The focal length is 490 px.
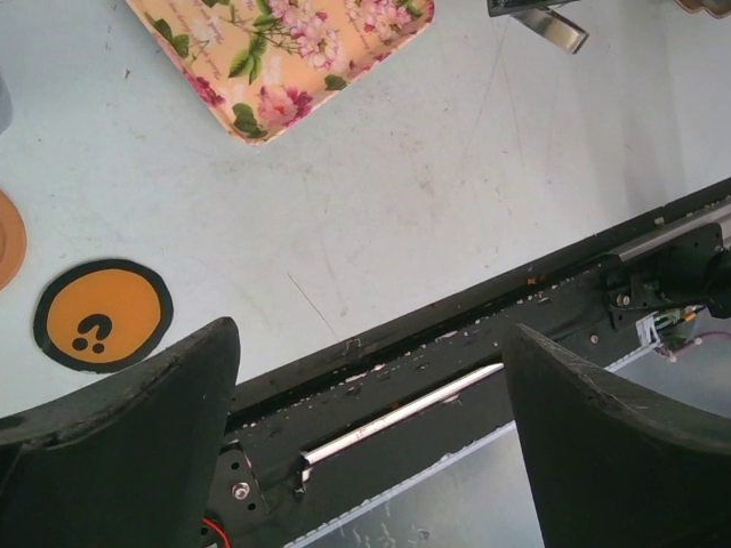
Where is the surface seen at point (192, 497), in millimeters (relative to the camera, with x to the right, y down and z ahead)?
(-40, 52, 113)

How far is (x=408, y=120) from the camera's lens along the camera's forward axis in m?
0.436

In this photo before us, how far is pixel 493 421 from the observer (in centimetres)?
49.9

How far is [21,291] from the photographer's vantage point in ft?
1.112

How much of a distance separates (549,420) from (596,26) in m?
0.534

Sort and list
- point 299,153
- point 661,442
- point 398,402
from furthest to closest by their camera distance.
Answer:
point 398,402 → point 299,153 → point 661,442

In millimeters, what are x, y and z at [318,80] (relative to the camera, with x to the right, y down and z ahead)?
(-38, -157, 399)

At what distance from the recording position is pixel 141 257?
366mm

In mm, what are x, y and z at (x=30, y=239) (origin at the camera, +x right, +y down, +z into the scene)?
(-229, -24, 338)

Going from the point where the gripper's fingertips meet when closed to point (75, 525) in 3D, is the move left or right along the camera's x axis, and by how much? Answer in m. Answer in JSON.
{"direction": "left", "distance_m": 0.042}

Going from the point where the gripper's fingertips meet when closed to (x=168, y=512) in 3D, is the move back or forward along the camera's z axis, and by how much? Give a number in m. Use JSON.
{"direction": "back", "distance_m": 0.049}

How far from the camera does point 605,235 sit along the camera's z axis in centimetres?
54.7

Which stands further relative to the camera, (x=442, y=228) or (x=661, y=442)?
(x=442, y=228)

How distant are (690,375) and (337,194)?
1.711 ft

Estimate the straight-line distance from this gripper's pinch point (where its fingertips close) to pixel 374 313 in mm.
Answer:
293

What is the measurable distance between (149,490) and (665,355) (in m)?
0.647

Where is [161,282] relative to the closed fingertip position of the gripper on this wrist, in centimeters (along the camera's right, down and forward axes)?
(-15.4, -1.2, 22.3)

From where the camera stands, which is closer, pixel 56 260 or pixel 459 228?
pixel 56 260

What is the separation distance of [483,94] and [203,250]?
0.293 metres

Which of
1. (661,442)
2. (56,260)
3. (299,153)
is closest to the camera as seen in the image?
(661,442)

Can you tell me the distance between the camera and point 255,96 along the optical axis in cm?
38.2

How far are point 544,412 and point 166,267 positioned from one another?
32.5cm

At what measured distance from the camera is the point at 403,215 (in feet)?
1.455

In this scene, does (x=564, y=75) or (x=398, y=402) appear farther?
(x=564, y=75)

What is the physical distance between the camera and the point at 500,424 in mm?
503

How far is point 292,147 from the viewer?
1.312 feet

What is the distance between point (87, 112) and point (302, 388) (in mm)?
265
